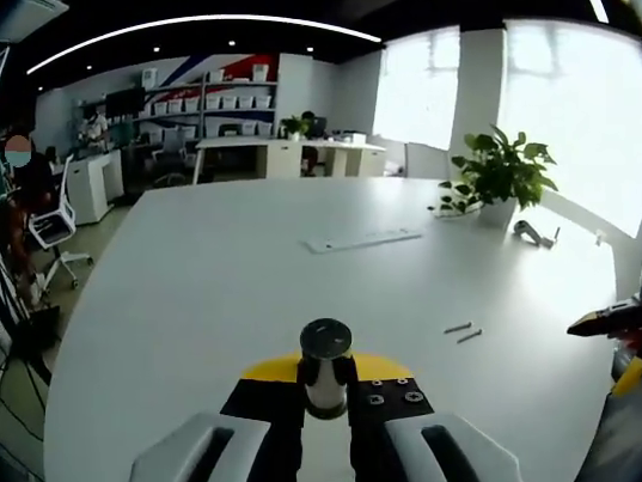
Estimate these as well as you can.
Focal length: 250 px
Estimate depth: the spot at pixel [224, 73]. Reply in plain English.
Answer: The distance between the lens and the spot at pixel [224, 73] is 403.9 centimeters.
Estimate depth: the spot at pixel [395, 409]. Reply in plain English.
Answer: The distance between the lens and the spot at pixel [395, 409] is 6.3 centimeters.
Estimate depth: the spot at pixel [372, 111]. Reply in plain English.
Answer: The distance between the lens and the spot at pixel [372, 111] is 388.2 centimeters.
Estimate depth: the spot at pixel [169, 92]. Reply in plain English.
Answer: The distance between the lens and the spot at pixel [169, 92] is 375.0 centimeters.
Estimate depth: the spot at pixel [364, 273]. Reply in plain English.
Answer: The distance between the lens and the spot at pixel [364, 273] is 43.2 centimeters.
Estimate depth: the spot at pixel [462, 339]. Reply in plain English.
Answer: The distance between the lens and the spot at pixel [462, 339] is 29.3 centimeters.
